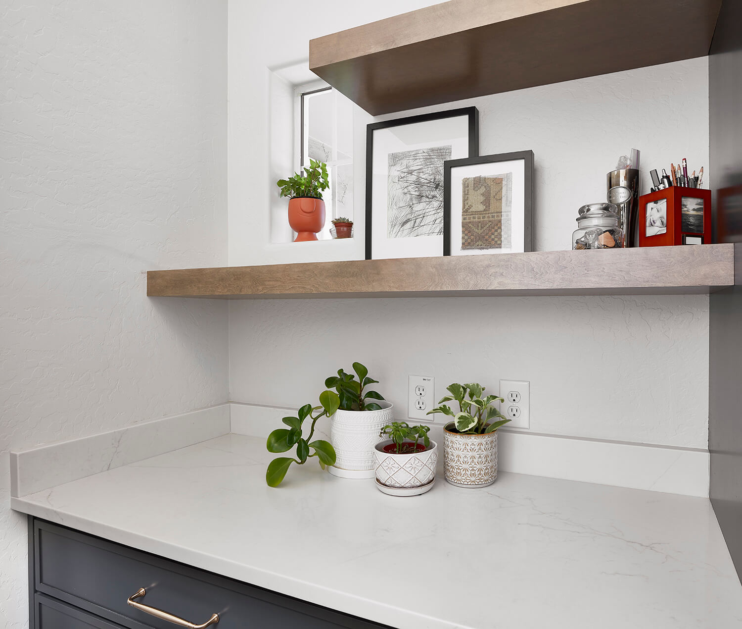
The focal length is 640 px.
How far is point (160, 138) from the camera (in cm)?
182.0
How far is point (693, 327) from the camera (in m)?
1.464
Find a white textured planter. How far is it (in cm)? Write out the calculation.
Location: (357, 440)
Opposite edges: (341, 477), (375, 399)
Span in pixels = sqrt((375 - 341)**2 + (477 - 399)**2) = 85 px
Physical span ~ 21.2 cm
Depth = focal length * physical span / span in pixels = 640 * 21.2 / 85 = 159.6 cm
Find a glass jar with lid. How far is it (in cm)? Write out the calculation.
Location: (598, 227)
Opposite edges: (572, 239), (620, 218)
Span in pixels = sqrt((620 - 572)**2 + (239 - 218)**2) = 52 px
Physical span ~ 11.3 cm
Depth = focal length * physical span / span in pixels = 640 * 11.3 / 52 = 139.1 cm
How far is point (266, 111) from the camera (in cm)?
200.7
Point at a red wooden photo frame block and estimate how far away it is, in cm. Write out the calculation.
Location: (675, 217)
Opposite edges: (639, 224), (710, 211)
Span in pixels = sqrt((710 - 639)**2 + (224 - 211)**2) = 72 px
Physical span ~ 15.1 cm
Depth = focal length * physical span / span in pixels = 640 * 15.1 / 72 = 134.2 cm
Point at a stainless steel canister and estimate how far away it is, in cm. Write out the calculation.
Location: (626, 201)
Opposite edges: (620, 169), (633, 246)
Span in pixels = sqrt((633 - 620)**2 + (246 - 169)**2) = 78 px
Physical span ~ 17.8 cm
Depth = focal length * physical span / span in pixels = 640 * 17.8 / 78 = 146.1 cm
